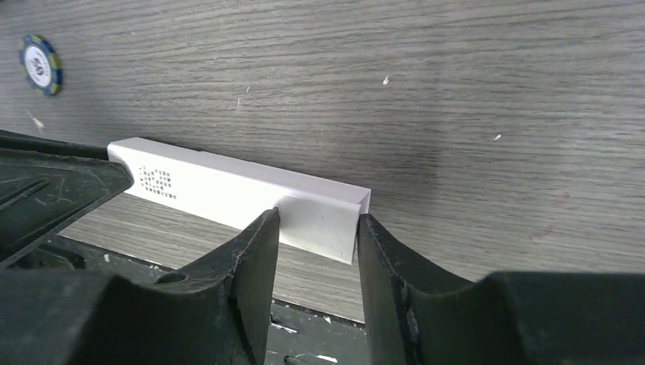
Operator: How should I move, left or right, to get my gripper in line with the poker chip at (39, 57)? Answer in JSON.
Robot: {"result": "left"}
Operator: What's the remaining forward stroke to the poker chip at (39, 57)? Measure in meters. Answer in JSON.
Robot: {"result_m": 0.123}
